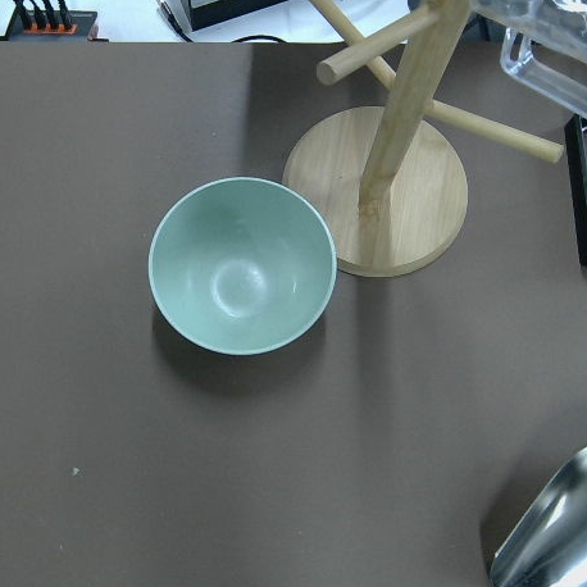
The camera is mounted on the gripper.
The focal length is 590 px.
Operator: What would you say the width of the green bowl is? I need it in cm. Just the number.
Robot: 13.3
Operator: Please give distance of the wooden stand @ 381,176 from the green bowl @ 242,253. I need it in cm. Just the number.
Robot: 12.1
